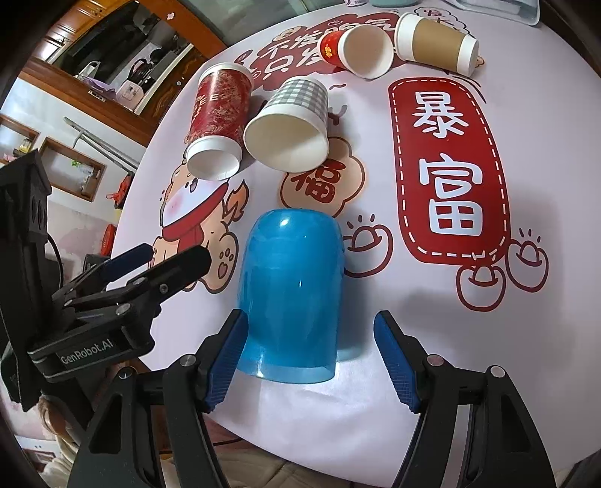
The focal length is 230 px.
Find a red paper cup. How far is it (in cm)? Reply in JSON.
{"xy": [213, 153], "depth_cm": 21.0}
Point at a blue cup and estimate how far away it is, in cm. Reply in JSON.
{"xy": [293, 266], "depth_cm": 12.2}
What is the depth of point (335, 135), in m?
0.202
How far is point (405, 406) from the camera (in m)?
0.128
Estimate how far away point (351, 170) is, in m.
0.186
